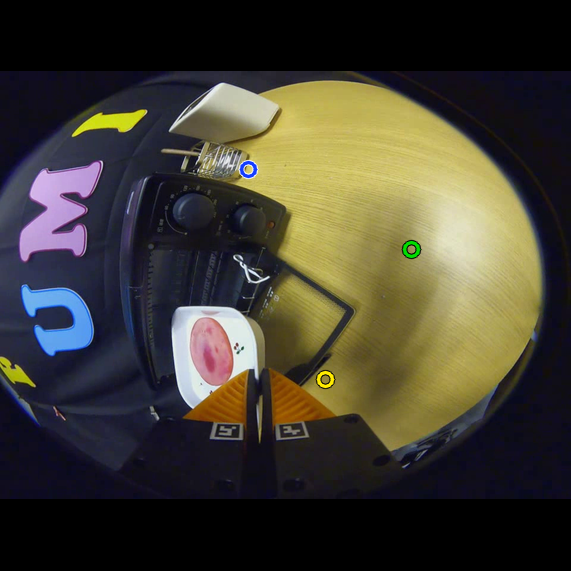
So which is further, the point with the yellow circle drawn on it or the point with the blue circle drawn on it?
The more distant is the point with the blue circle drawn on it.
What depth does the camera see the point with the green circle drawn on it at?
The point with the green circle drawn on it sits about 6.7 inches away.
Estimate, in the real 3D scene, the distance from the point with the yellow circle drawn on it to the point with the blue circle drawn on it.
Just about 16.4 inches.
